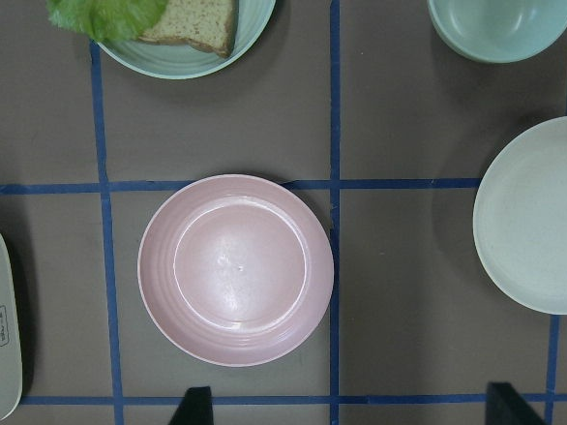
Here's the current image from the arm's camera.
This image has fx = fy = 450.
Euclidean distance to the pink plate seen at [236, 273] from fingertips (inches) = 13
